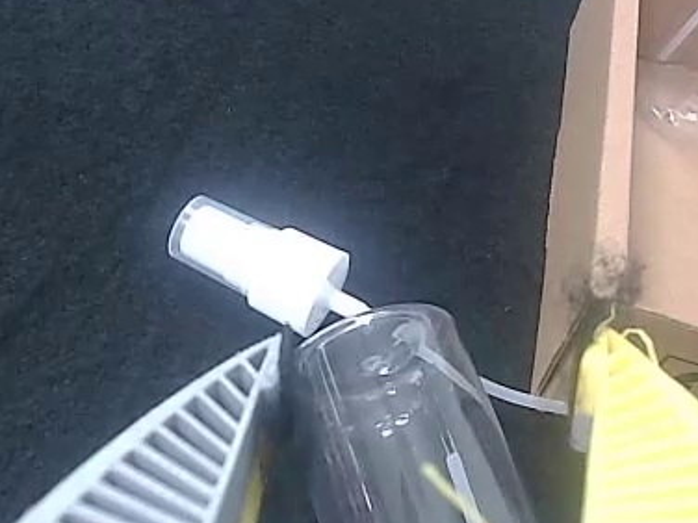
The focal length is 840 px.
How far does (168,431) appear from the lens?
10.8 cm

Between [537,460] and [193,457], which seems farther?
[537,460]

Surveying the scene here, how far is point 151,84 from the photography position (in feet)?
0.89

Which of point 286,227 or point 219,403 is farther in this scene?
point 286,227

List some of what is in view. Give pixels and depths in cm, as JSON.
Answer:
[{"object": "held bottle", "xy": [411, 483], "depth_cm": 16.3}]

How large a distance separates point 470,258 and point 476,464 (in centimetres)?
9.3

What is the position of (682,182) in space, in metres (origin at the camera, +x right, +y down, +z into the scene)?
(0.109, -0.026, 0.272)

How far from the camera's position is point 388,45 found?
0.970 ft

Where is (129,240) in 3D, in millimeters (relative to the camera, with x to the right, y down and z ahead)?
(-61, -6, 238)

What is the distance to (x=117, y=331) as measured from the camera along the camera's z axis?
222 millimetres

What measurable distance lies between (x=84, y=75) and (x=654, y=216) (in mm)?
187

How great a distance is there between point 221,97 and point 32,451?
0.12 m

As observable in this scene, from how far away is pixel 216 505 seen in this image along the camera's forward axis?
97mm

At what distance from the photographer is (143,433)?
10.7 centimetres

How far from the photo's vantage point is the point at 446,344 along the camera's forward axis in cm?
18.0

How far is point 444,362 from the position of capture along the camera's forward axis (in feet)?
0.58

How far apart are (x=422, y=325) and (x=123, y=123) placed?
0.13 metres

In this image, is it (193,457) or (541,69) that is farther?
(541,69)
